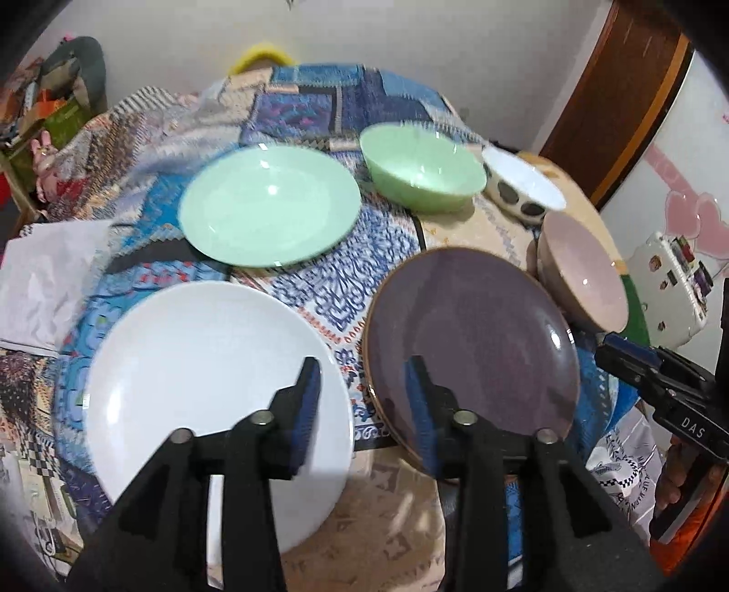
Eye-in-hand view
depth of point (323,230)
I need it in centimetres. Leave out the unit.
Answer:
24.7
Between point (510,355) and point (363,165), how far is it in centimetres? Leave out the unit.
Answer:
26.1
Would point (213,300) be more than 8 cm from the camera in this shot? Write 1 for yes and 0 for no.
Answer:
1
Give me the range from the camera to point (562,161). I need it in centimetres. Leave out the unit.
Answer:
162.2
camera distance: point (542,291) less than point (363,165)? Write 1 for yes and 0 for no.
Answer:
1
